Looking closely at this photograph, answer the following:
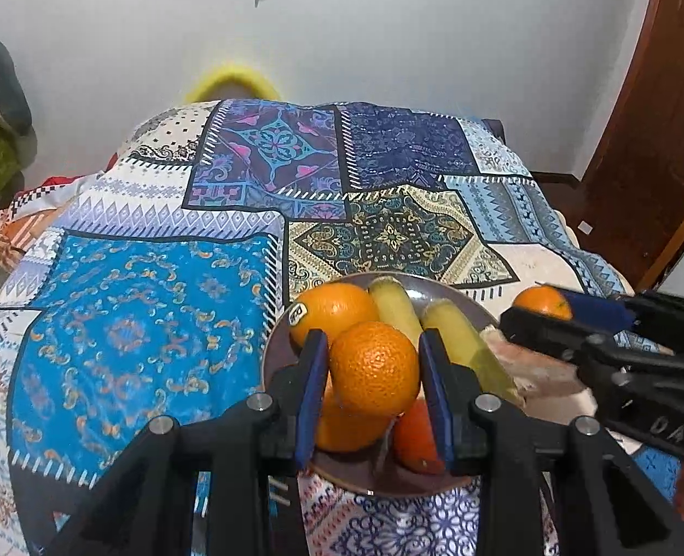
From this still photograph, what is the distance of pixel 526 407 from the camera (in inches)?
8.93

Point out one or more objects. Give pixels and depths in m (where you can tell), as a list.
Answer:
- pale peeled fruit (533, 365): 0.203 m
- brown plate (447, 291)

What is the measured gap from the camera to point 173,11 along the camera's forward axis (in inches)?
29.48

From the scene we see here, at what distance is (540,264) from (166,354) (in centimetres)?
38.7

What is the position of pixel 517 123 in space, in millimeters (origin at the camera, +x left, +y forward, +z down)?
(-892, 1428, -790)

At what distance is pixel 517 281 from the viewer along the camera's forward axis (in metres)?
0.319

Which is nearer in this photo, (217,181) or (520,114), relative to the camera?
(217,181)

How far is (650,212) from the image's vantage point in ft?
4.043

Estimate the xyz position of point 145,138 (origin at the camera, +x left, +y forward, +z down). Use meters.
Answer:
(0.270, 0.370, -0.180)

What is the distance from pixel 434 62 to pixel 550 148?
1.008m

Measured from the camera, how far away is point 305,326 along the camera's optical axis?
0.215 m

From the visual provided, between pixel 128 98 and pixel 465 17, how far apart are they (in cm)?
134.3

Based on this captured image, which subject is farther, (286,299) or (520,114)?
(520,114)

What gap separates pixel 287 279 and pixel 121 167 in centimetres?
25.7

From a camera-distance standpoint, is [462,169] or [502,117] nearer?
[462,169]

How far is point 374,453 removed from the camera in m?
0.192

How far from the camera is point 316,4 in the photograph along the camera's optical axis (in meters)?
0.868

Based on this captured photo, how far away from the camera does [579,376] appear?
0.315 feet
